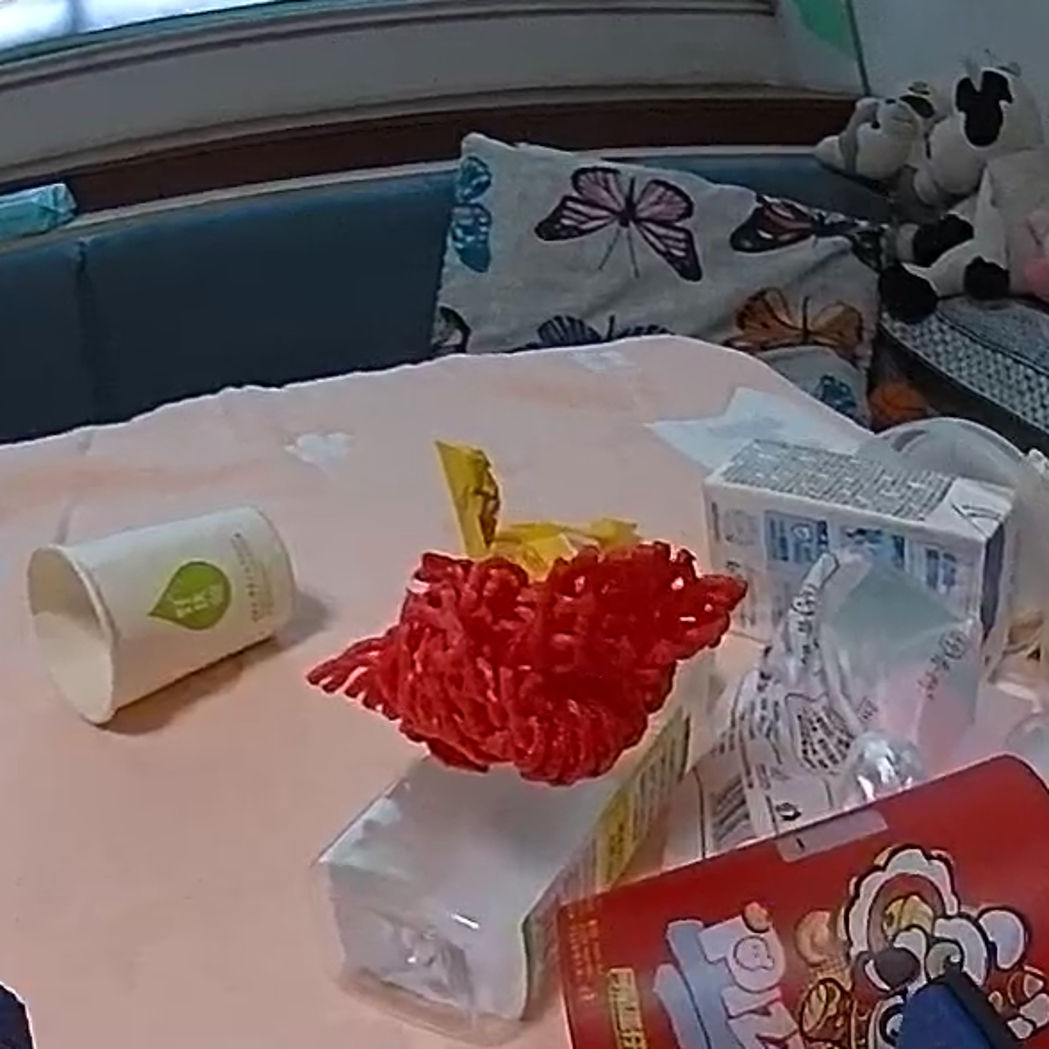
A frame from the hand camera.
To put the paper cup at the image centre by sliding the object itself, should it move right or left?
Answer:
right
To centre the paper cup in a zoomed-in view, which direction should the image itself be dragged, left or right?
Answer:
right
